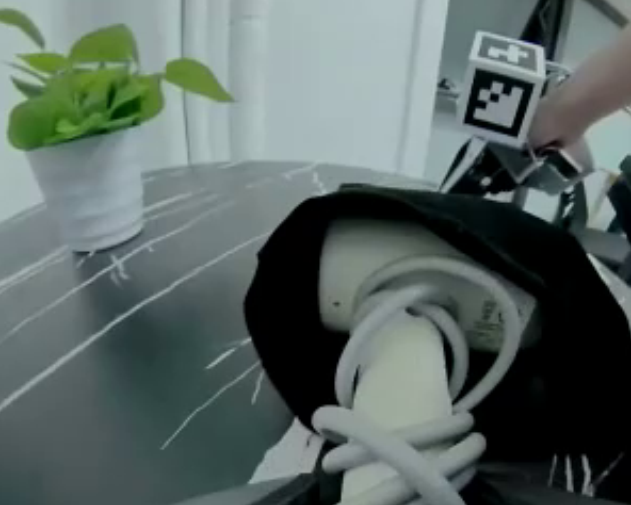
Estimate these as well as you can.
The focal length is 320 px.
1. Can you tell if pixel column 487, row 501 is more than 3 centimeters away from the camera?
Yep.
2. How much farther than pixel column 150, row 478 is pixel column 401, row 158 from the camera?
Pixel column 401, row 158 is farther by 107.3 centimeters.
3. How far is pixel column 276, row 88 from me, looking through this camera?
Somewhere near 94.1 centimeters.
4. closer one? pixel column 380, row 113 / the white hair dryer @ column 403, row 418
The white hair dryer @ column 403, row 418 is the nearer one.
5. Pixel column 160, row 459 is how far from the white hair dryer @ column 403, row 418?
Close to 9.7 centimeters.
6. depth from camera for pixel column 233, row 341
17.2 centimeters, roughly.
7. Checking: how far is pixel column 160, row 459 from my camera right now?
I'd estimate 10.8 centimeters.
8. Not the pixel distance, the real one: how far is pixel column 487, row 501 from pixel column 380, row 113?
My estimate is 116.7 centimeters.
